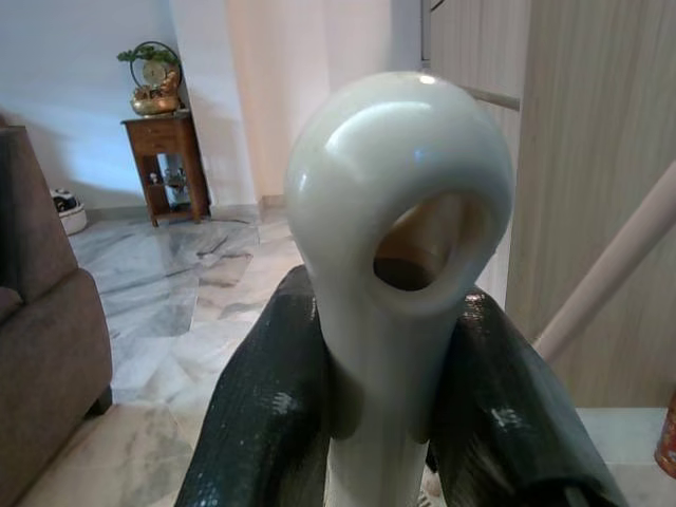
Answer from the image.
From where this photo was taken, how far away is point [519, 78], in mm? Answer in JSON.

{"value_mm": 901}

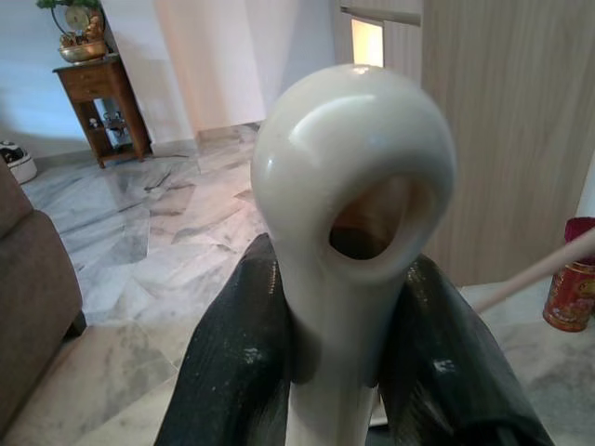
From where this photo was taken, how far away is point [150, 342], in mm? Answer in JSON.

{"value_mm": 1214}

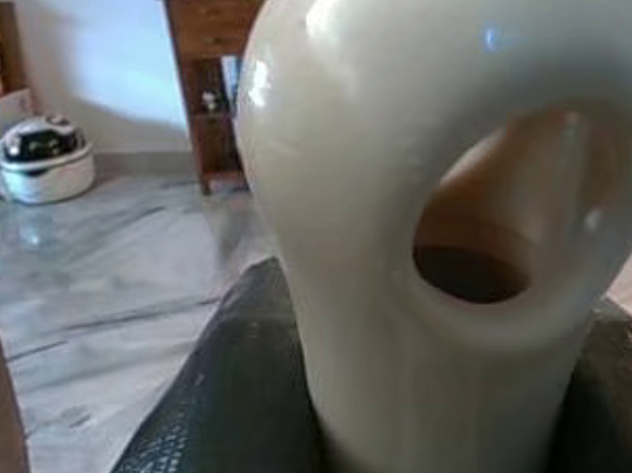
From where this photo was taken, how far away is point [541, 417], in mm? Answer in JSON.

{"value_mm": 67}

